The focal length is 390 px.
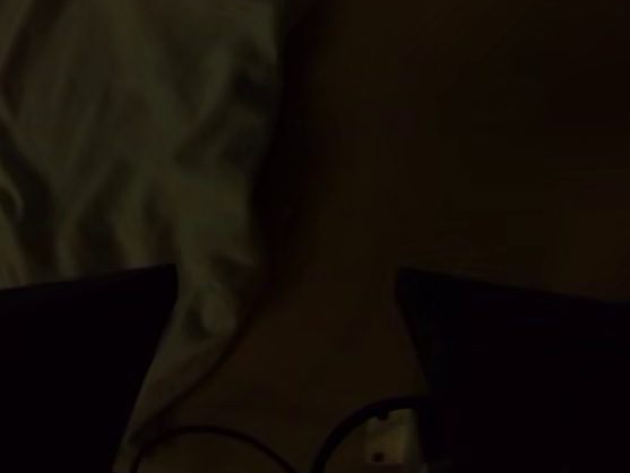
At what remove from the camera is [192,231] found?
0.19 meters

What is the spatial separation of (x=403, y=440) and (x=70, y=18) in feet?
1.11

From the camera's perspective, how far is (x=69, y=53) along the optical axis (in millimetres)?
182

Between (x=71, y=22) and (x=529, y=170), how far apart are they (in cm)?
28.0

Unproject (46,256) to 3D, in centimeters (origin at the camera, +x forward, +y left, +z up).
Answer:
(20.7, 17.1, -1.9)

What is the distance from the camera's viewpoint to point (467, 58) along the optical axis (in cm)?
16.9

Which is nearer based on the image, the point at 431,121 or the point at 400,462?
the point at 431,121

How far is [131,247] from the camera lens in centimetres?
20.5

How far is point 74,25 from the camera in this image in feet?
0.58

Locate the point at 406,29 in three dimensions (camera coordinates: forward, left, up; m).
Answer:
(0.169, -0.047, 0.100)

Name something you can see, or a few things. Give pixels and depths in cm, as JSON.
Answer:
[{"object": "shirt", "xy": [87, 136], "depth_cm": 19.3}]

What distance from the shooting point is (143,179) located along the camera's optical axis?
19.4 cm

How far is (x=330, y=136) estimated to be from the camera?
0.18 metres

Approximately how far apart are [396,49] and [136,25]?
143 mm

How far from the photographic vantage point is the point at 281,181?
0.626 ft

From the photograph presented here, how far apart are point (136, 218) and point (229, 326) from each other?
0.257 feet

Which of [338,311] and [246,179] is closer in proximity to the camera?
[246,179]

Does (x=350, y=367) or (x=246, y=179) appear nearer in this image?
(x=246, y=179)
